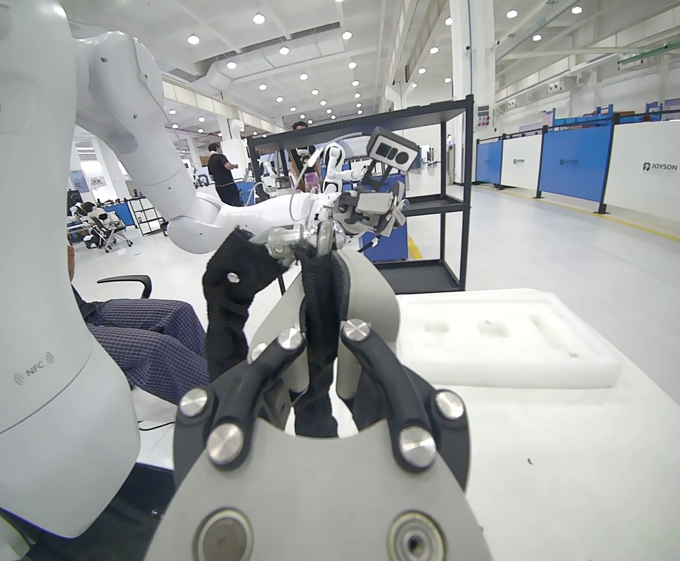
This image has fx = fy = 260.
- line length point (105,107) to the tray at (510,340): 67.5 cm.
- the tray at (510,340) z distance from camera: 39.2 cm.
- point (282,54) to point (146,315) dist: 652.8 cm.
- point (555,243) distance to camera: 206.2 cm.
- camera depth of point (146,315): 90.1 cm.
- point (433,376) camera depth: 38.1 cm.
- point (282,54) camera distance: 527.4 cm.
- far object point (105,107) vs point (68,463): Point (105,107).
